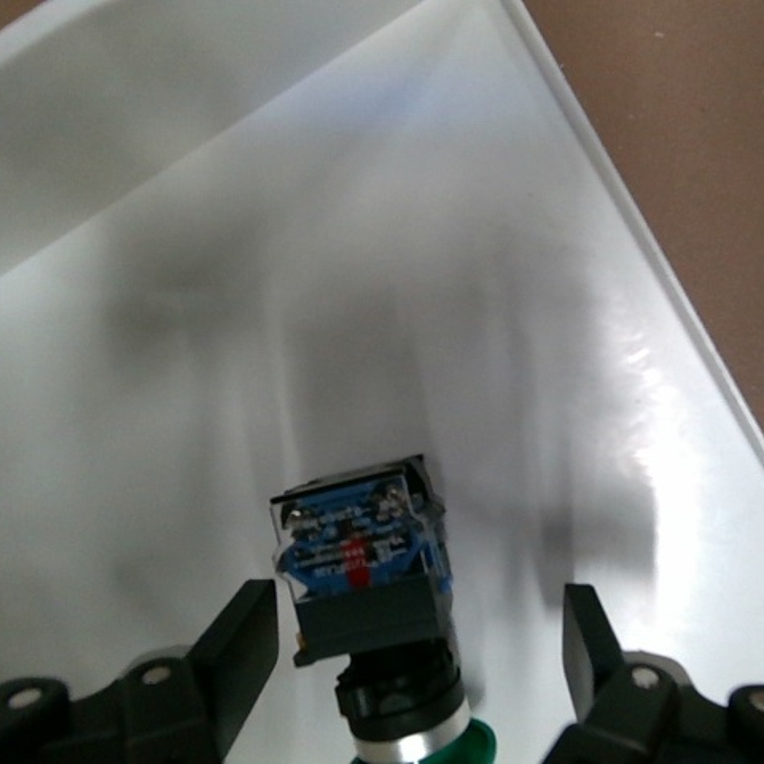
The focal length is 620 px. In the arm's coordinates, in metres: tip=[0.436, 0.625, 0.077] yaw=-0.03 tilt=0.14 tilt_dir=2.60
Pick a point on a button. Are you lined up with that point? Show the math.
Button: at (362, 549)
Going straight down, the gripper lands at: (425, 608)
Gap right in the picture ~ -0.010 m
Gap up in the picture ~ 0.023 m
Picture right, in the arm's axes = (cos(yaw), sin(yaw)) = (cos(-0.03), sin(-0.03)) = (1.000, -0.030)
Picture up, in the arm's axes = (-sin(yaw), cos(yaw)) = (0.030, 1.000)
Move = gap right * picture right + gap up * picture up = -0.010 * (1.000, -0.030) + 0.023 * (0.030, 1.000) = (-0.009, 0.023) m
New position = tip + move = (0.436, 0.625) + (-0.009, 0.023) = (0.427, 0.648) m
Length of the move = sqrt((-0.009)**2 + 0.023**2) = 0.025 m
Lined up (within 0.02 m)? 0.025 >= 0.02, so no
